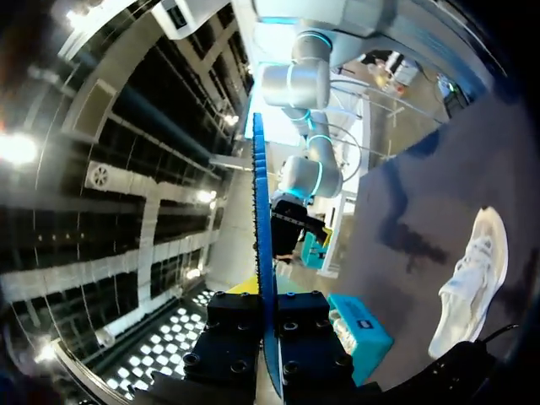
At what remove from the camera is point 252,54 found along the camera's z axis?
7.501 ft

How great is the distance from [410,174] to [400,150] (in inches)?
60.26

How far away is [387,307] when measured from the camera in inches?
16.74

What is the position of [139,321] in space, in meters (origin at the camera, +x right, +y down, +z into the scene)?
(-4.807, 4.264, 4.289)

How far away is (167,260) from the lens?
5.808 metres

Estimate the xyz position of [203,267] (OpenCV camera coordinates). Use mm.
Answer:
(-3197, 2978, 8063)

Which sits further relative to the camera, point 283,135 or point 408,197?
point 283,135

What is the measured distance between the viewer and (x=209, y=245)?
8099 mm

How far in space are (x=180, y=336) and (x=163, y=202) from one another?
17.379ft

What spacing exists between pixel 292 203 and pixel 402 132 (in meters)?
2.083

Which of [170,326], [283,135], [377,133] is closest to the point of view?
[283,135]

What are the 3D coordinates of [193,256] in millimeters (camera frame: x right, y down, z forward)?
(-3447, 2271, 7497)

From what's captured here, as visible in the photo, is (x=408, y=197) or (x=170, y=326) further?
(x=170, y=326)

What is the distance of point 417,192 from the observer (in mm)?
437

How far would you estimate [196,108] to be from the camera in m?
5.042

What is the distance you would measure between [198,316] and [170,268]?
2525 mm

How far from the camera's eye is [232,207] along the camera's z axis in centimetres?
805.2

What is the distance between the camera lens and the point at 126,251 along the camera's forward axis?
12.592 ft

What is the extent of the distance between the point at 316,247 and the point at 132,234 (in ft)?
17.478

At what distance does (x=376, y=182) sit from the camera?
0.773 metres

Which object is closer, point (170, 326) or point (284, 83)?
point (284, 83)

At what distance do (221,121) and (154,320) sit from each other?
28.610ft

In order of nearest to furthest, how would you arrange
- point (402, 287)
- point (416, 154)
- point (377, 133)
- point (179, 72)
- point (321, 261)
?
1. point (402, 287)
2. point (416, 154)
3. point (321, 261)
4. point (377, 133)
5. point (179, 72)
